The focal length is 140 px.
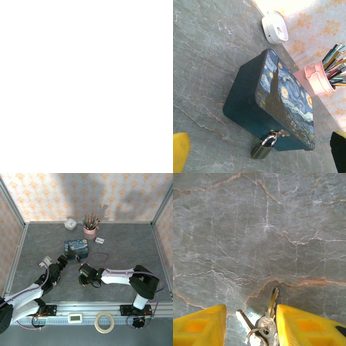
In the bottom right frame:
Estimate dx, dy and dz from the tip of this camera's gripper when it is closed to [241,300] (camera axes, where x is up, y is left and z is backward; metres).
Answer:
(0.000, 0.010, -0.026)

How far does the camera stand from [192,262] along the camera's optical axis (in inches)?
5.20

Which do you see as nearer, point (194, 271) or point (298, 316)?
point (298, 316)

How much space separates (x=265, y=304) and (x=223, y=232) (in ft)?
0.23

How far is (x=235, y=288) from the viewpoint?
121 millimetres

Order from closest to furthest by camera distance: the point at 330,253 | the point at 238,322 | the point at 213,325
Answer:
the point at 213,325 < the point at 330,253 < the point at 238,322

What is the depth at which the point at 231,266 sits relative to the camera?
0.12 m

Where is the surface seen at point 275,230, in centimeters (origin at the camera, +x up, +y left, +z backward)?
(2.2, -1.3, -11.0)

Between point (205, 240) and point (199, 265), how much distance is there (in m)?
0.02

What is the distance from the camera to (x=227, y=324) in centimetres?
12.4

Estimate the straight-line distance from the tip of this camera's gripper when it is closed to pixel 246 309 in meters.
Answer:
0.03

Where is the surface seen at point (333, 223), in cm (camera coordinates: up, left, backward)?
(2.5, -5.1, -9.9)

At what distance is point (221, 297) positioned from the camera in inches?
4.91

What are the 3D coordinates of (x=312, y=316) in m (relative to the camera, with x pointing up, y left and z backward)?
(-0.030, -0.027, -0.075)

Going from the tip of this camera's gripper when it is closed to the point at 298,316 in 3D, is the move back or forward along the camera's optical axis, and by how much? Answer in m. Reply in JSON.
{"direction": "back", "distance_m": 0.019}

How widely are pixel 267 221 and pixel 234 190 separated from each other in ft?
0.13

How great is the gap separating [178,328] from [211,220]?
92 mm

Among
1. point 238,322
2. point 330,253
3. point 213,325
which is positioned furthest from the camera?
point 238,322

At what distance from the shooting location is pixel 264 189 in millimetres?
111

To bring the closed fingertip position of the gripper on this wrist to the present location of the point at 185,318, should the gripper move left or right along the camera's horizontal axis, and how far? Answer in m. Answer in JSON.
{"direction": "left", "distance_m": 0.033}

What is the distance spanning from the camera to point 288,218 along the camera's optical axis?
107 millimetres

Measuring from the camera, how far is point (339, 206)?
9.8 centimetres

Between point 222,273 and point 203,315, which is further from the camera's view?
point 222,273

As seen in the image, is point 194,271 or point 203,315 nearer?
point 203,315

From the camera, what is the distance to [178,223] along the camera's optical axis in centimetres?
13.6

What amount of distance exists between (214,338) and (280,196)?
10.3 centimetres
